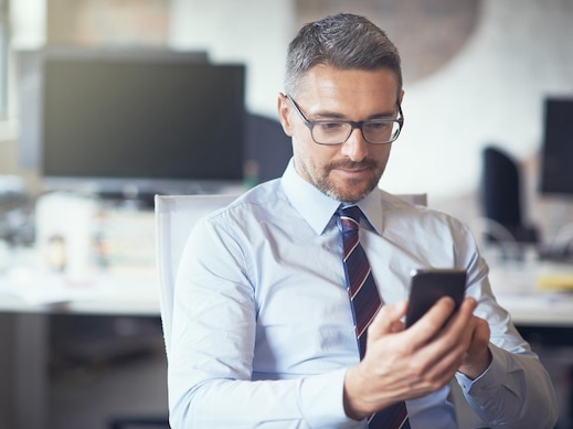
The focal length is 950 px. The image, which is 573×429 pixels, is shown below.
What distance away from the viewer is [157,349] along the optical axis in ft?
17.0

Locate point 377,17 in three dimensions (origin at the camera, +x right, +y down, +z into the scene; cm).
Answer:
(55, -121, 582)

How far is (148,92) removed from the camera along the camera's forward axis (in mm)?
2887

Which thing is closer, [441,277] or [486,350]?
[441,277]

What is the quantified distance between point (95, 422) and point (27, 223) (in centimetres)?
88

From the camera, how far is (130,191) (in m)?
3.08

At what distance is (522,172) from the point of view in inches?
227

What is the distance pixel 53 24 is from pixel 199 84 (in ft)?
10.6

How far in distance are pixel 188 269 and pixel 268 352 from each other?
18cm

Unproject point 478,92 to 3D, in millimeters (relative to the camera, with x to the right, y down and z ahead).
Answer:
(1167, -745, 5779)

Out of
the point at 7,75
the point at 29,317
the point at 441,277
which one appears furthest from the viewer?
the point at 7,75

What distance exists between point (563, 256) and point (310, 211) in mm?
1992

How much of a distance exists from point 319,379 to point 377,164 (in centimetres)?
38

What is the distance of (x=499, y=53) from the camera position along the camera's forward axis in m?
5.77

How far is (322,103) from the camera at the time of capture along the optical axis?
141 centimetres

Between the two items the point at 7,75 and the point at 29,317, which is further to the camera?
the point at 7,75

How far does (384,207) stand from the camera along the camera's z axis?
163 cm

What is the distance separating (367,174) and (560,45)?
15.3ft

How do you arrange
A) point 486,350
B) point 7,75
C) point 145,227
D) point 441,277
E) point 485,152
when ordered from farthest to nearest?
1. point 7,75
2. point 485,152
3. point 145,227
4. point 486,350
5. point 441,277

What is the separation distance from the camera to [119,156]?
2876 millimetres

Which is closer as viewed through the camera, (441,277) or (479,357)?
(441,277)

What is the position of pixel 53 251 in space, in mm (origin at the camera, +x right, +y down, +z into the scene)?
(-648, 104, 2656)

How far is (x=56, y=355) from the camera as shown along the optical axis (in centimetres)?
470
